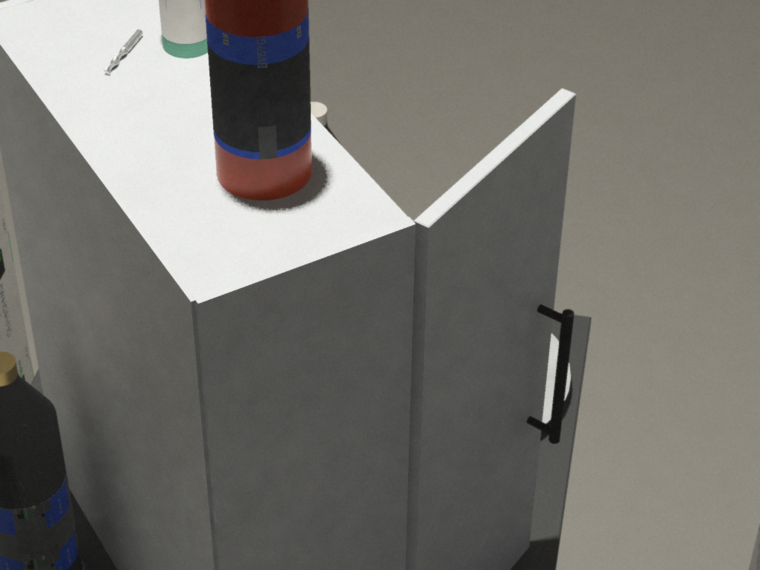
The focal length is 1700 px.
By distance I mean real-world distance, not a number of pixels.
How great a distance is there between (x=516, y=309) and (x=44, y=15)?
1.629 feet

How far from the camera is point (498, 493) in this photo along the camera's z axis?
5.481ft

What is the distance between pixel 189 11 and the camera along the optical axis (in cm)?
143.4

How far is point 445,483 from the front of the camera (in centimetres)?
154.2

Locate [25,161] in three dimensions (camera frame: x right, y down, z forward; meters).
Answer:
(-0.322, -0.112, 1.542)

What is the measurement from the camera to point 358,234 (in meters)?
1.289

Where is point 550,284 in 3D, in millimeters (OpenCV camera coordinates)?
(157, 0, 1560)

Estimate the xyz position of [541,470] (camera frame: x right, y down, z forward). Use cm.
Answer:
(18.2, 20.8, 190.9)

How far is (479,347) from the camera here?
1.479 meters

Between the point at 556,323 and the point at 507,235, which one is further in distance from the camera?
the point at 556,323

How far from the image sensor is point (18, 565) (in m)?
1.713

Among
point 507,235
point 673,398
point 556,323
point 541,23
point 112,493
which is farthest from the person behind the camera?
point 541,23

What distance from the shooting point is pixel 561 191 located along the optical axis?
1.492 meters

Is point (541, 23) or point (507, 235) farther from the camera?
point (541, 23)

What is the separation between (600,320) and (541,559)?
1600 mm

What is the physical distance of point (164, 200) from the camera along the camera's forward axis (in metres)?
1.317

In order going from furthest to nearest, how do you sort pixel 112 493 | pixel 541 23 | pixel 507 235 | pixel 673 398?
pixel 541 23
pixel 673 398
pixel 112 493
pixel 507 235

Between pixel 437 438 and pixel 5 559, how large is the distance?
508 mm

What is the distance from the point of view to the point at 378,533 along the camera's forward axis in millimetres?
1515

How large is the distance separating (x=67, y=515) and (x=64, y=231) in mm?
351

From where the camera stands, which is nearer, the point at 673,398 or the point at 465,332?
the point at 465,332

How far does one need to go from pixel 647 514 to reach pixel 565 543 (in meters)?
0.165

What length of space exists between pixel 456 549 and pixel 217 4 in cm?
65.0
